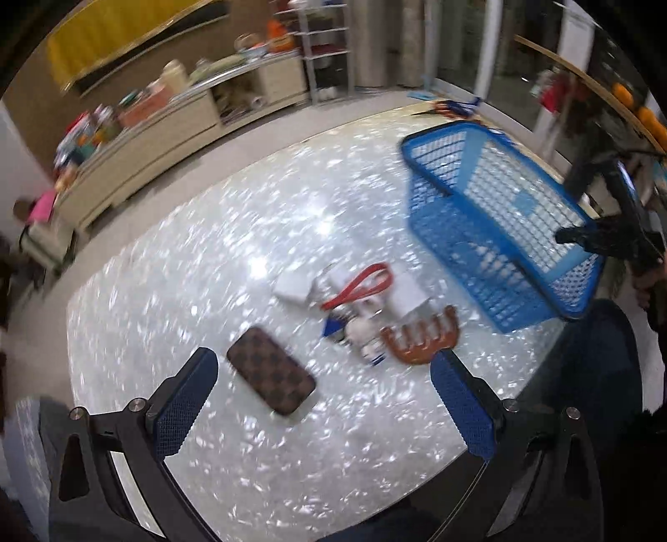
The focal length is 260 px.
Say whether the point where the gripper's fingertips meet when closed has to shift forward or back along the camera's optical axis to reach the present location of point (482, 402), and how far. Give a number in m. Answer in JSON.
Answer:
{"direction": "back", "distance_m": 0.065}

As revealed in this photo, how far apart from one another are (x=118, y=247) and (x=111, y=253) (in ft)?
0.185

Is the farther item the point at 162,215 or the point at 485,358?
the point at 162,215

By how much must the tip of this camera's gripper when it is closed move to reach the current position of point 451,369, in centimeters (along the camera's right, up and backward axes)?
(4.8, 0.0, 4.4)

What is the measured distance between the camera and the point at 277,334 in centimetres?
29.9

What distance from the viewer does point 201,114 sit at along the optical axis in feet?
3.552

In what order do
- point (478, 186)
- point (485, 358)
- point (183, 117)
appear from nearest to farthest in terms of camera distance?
point (485, 358)
point (478, 186)
point (183, 117)

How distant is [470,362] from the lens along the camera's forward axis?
0.257 m

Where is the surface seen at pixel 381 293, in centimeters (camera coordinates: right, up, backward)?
(6.2, -1.7, -29.0)

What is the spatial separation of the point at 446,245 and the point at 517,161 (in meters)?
0.177

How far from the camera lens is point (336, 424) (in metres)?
0.245

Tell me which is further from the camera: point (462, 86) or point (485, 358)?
point (462, 86)

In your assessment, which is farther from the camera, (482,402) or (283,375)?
(283,375)

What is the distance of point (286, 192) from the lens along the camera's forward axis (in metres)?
0.409

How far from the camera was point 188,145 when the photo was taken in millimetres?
1180

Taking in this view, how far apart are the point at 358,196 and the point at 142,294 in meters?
0.397

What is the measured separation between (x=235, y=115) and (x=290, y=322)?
1.540 meters

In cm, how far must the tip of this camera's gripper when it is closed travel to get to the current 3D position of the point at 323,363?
15.9

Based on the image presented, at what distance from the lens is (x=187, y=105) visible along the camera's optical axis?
0.988 meters

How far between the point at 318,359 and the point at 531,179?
1.227 ft

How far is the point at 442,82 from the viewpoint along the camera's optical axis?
1453mm

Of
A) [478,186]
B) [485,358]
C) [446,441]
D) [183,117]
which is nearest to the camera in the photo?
[446,441]

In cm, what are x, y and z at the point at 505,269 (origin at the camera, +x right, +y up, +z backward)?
(17.0, 0.9, -20.2)

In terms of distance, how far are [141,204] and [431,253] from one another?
1494 mm

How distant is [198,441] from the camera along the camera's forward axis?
0.804 ft

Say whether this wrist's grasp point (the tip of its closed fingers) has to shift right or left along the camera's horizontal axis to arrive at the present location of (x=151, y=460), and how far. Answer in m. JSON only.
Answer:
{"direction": "left", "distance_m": 0.046}

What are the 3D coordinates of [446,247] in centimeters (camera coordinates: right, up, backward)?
(14.3, 3.8, -28.4)
